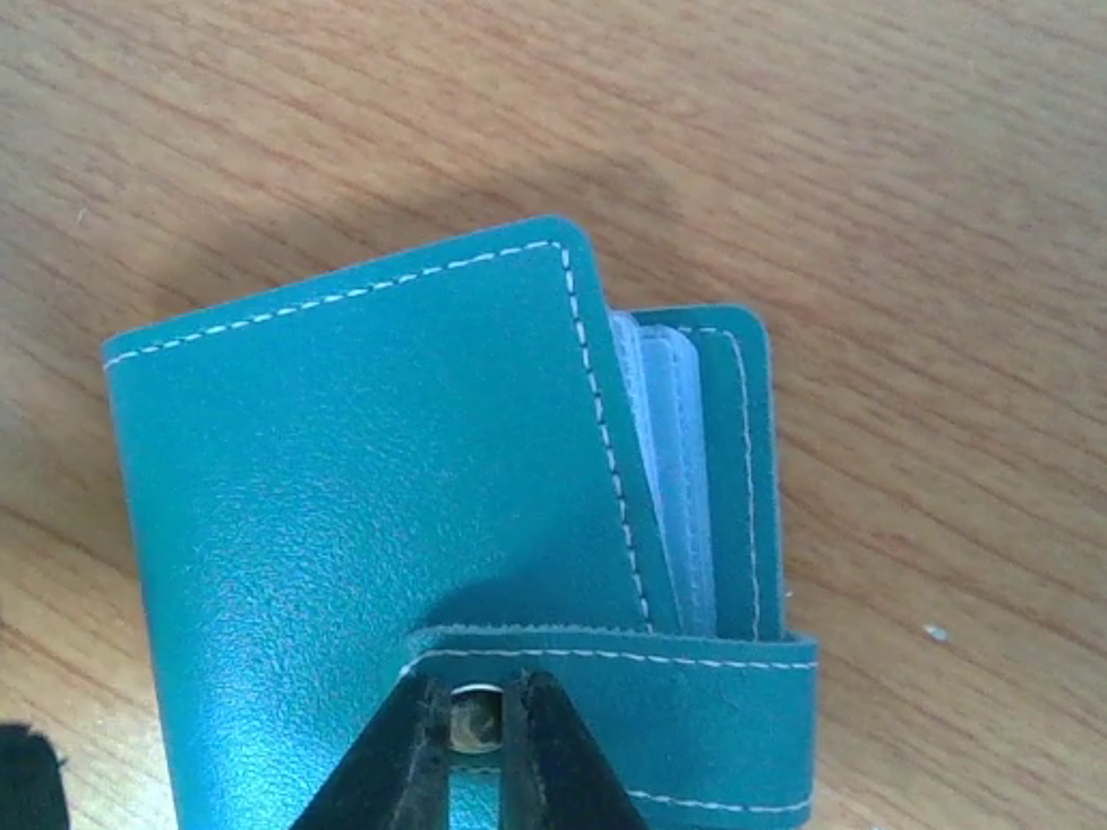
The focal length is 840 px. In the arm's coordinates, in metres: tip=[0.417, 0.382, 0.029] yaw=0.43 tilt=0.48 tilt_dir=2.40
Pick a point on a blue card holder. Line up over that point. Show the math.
Blue card holder: at (382, 462)
Spot straight below the gripper: (488, 706)
Error right in the image ≈ -0.013 m
Error up in the image ≈ 0.028 m
Image right, in the arm's axes = (cos(yaw), sin(yaw)) = (cos(0.43), sin(0.43)) = (0.909, 0.417)
Image up, in the arm's axes = (-sin(yaw), cos(yaw)) = (-0.417, 0.909)
Move = error right · image right + error up · image up = -0.013 · (0.909, 0.417) + 0.028 · (-0.417, 0.909) = (-0.023, 0.020) m
Goal = tip + move = (0.417, 0.382) + (-0.023, 0.020) = (0.394, 0.402) m
Length of the move = √((-0.023)² + 0.020²) = 0.030 m
Already lined up (within 0.02 m)? 0.030 ≥ 0.02, so no
